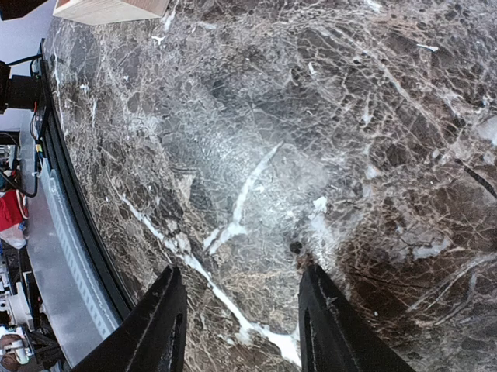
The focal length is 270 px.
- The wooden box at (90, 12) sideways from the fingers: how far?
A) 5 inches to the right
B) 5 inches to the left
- B) 5 inches to the left
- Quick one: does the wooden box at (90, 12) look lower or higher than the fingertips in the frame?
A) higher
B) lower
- A) higher
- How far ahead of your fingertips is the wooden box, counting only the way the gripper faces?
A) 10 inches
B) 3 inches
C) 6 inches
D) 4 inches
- C) 6 inches
